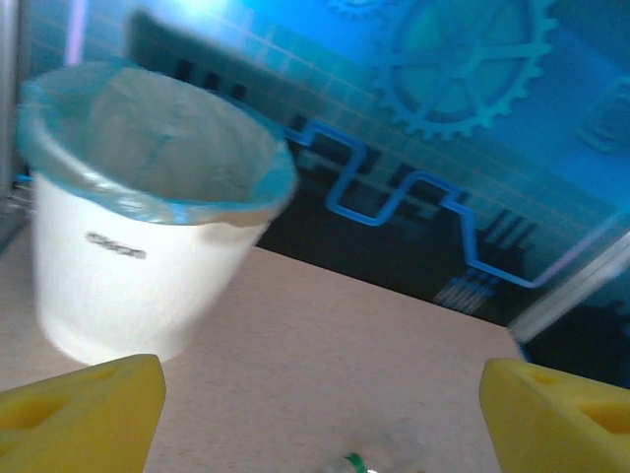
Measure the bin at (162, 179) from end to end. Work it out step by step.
Physical span ~ 36.2 cm
Opposite edges: (147, 71), (178, 352)
Apparent span = sqrt((178 - 147)**2 + (352 - 71)**2) = 283 px
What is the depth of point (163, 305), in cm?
41.5
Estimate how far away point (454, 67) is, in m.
0.61
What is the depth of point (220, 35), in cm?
55.6
